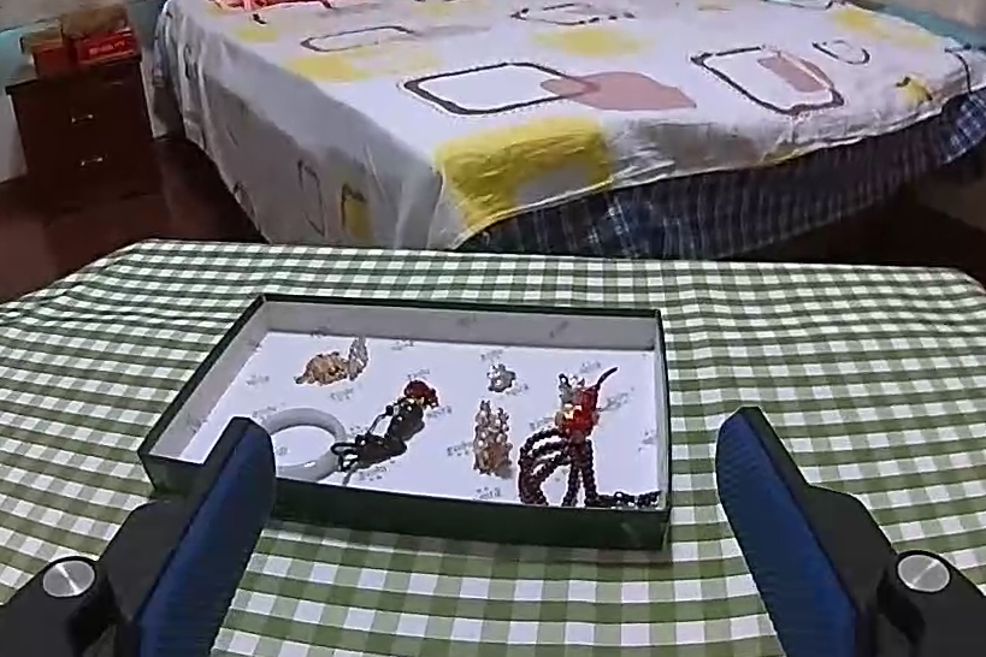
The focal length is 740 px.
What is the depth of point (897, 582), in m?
0.071
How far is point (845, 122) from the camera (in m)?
1.123
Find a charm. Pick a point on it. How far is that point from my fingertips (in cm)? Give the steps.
Where the fingertips would meet: at (502, 442), depth ≈ 12.9 cm
Charm: at (329, 368), depth ≈ 54.8 cm
Forward = object depth - fingertip depth = 54.8 - 12.9 = 41.9 cm
Right of the fingertips ≈ -12.8 cm
Down from the fingertips ≈ 6.3 cm
Total distance = sqrt(forward^2 + right^2 + down^2) = sqrt(41.9^2 + (-12.8)^2 + 6.3^2) = 44.3 cm
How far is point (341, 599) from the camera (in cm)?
36.1
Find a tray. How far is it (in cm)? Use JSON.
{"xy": [269, 331], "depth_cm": 60.6}
